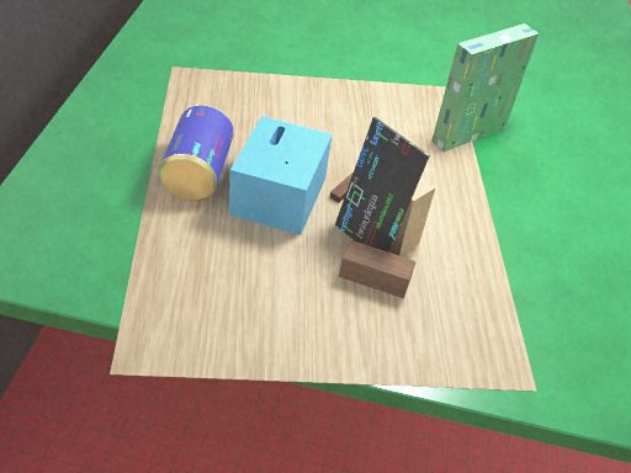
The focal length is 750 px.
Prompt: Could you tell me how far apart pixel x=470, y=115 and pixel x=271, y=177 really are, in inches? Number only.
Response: 12.9

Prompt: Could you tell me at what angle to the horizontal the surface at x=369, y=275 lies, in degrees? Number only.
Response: 89

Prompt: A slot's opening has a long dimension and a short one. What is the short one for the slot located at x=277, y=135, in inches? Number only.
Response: 0.4

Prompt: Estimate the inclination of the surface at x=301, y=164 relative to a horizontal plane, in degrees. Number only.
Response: 0

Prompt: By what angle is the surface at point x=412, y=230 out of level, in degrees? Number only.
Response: 89

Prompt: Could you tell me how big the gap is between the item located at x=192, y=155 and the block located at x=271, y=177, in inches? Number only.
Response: 0.8

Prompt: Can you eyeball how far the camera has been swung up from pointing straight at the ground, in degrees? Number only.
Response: 44

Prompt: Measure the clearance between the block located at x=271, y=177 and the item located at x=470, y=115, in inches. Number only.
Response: 7.2

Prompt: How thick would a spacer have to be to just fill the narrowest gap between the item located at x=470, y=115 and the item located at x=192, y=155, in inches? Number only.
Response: 11.3

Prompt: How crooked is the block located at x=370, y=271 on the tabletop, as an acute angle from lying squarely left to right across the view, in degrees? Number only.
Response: 20

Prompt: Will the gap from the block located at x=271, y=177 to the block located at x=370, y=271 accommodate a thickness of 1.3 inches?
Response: yep

